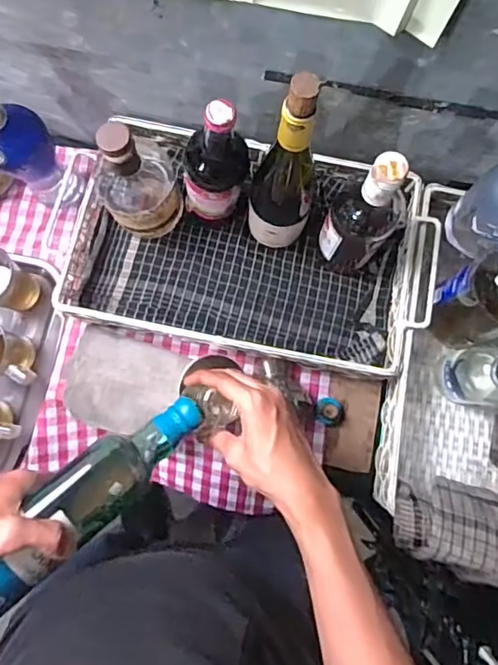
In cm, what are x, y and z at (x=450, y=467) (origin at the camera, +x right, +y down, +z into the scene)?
(24.3, 15.6, 70.6)

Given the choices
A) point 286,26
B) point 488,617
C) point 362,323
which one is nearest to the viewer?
point 286,26

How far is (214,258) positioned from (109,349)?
17.5cm

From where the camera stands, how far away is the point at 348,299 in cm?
71.8

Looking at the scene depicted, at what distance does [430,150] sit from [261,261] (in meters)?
0.255

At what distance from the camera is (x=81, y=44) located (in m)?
0.538

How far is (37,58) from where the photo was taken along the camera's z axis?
1.899 feet

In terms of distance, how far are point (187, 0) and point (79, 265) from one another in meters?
0.360

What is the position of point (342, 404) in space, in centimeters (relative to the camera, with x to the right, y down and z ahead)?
(11.6, 8.3, 70.9)

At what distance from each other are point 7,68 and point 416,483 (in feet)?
2.302

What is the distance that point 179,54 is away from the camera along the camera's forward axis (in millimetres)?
515

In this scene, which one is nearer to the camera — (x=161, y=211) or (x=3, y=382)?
(x=161, y=211)

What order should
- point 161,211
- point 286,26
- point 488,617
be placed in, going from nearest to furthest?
1. point 286,26
2. point 161,211
3. point 488,617

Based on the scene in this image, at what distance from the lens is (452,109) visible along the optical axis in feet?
1.743

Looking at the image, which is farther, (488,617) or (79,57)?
(488,617)

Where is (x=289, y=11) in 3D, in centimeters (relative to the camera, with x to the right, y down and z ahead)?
(3.5, -27.7, 43.0)

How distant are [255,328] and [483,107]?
1.225ft

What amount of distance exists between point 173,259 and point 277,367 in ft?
0.639

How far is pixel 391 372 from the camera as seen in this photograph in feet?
2.086

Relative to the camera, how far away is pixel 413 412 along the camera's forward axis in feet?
2.345

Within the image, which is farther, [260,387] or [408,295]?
[408,295]

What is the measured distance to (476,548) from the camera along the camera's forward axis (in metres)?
0.606

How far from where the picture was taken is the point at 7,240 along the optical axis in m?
0.765
